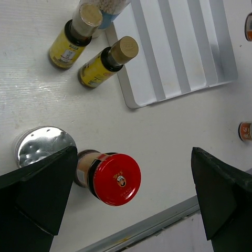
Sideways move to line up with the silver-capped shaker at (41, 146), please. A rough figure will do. 9 centimetres left
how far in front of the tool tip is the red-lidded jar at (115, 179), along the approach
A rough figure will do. 3 centimetres
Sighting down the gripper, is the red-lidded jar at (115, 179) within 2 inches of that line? no
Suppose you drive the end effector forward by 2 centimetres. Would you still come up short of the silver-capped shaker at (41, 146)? yes
